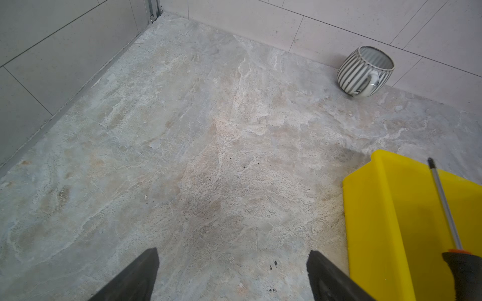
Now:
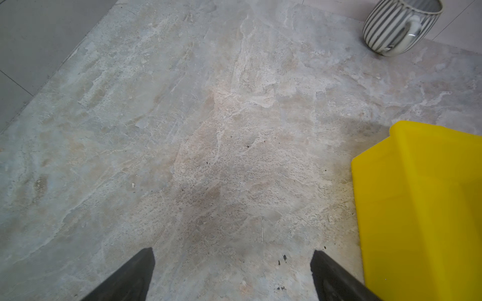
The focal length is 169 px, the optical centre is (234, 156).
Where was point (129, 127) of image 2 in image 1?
[143, 147]
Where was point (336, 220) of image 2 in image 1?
[318, 231]
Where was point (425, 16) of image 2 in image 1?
[382, 71]
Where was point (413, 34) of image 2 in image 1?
[374, 84]
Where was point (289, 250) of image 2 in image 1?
[279, 257]
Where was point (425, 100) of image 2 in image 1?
[387, 134]
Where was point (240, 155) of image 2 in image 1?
[238, 174]
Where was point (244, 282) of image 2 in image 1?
[241, 284]
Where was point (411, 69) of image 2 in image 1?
[376, 109]
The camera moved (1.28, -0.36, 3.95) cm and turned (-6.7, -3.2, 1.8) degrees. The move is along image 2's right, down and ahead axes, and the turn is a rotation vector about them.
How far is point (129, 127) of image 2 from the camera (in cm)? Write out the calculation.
In image 1: (143, 147)
Lens distortion: small
Without the rotation = (143, 147) rotated by (6.7, 3.2, -1.8) degrees = (153, 130)
Parallax in x = 153 − 129 = 24 px
Pixels from centre = 153 − 234 = -81 px
Depth = (focal length × move right − pixels from centre × move ahead) / parallax = (169 × 1.28 − (-81) × 3.95) / 24 = (216.32 − (-319.95)) / 24 = 536.27 / 24 = 22.3 cm
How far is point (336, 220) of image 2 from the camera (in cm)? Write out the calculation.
In image 1: (318, 231)
Lens distortion: small, but non-square pixels can throw off triangulation
Depth ≈ 20.0 cm
